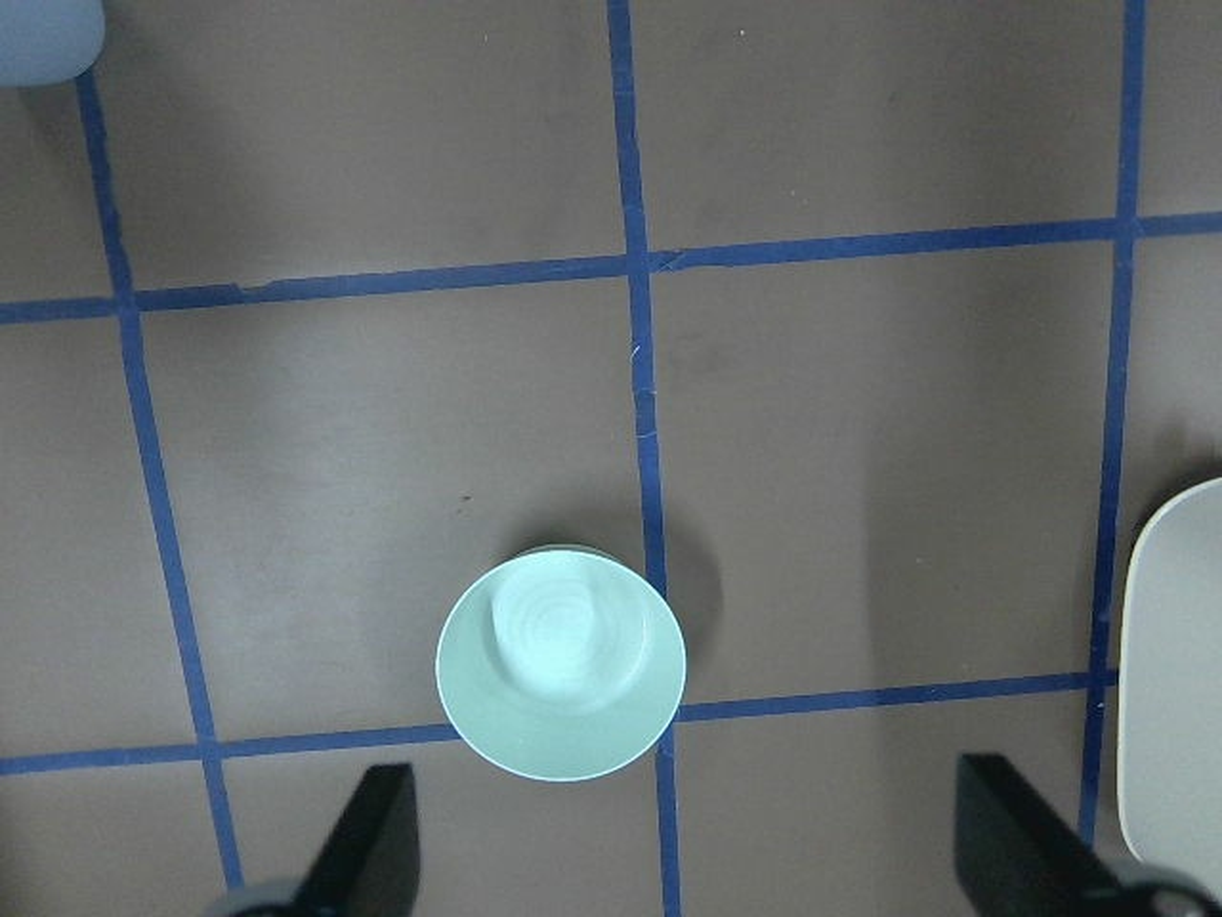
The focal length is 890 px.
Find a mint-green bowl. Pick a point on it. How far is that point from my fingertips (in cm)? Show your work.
Where the fingertips would meet: at (680, 778), depth ≈ 16.0 cm
Mint-green bowl: at (562, 660), depth ≈ 47.0 cm
Ahead = object depth − fingertip depth = 47.0 − 16.0 = 31.0 cm
Right of the fingertips ≈ -4.0 cm
Down from the fingertips ≈ 4.9 cm
Distance = √(ahead² + right² + down²) = √(31.0² + (-4.0)² + 4.9²) = 31.6 cm
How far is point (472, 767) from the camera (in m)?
0.48
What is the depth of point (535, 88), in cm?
40.7
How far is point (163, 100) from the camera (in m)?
0.40
